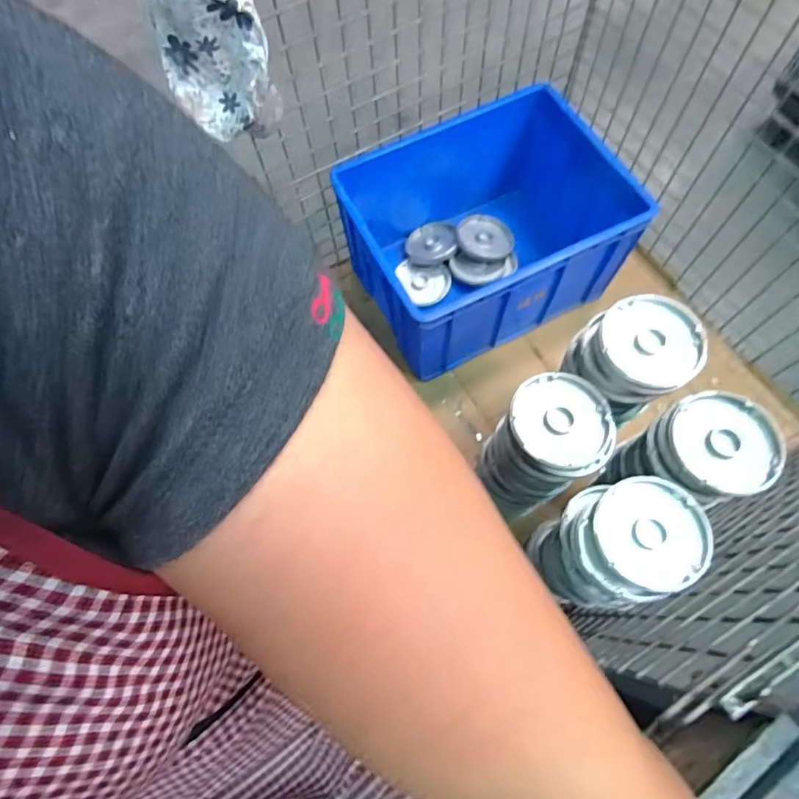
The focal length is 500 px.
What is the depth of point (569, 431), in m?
0.70
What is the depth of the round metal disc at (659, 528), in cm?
65.3
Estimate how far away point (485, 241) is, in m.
1.23
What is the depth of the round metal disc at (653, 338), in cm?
71.2
